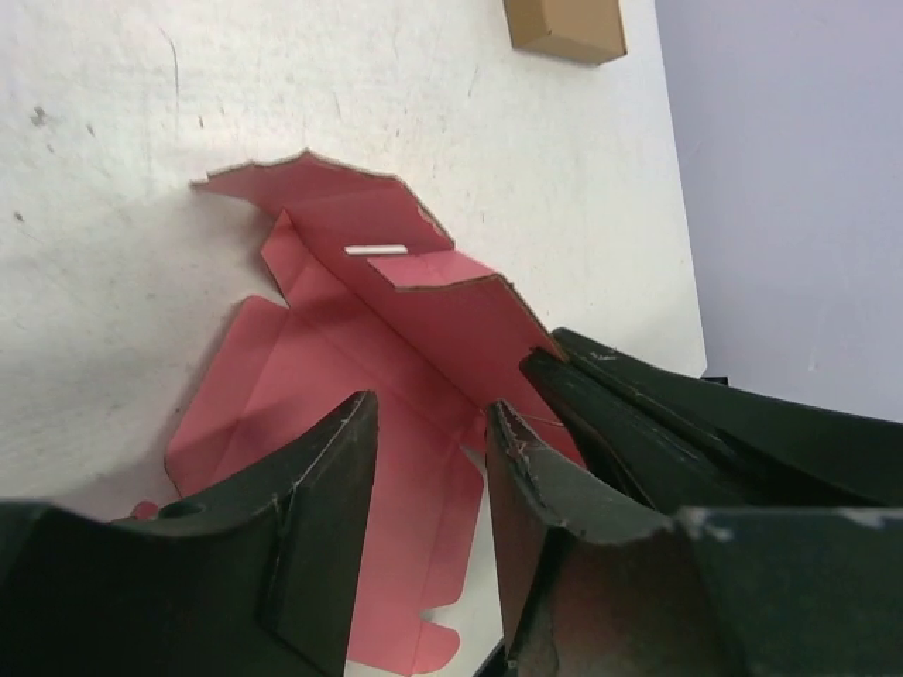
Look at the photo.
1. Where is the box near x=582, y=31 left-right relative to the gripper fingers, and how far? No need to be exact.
89 millimeters right.
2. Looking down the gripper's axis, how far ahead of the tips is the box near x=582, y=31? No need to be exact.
~312 millimeters.
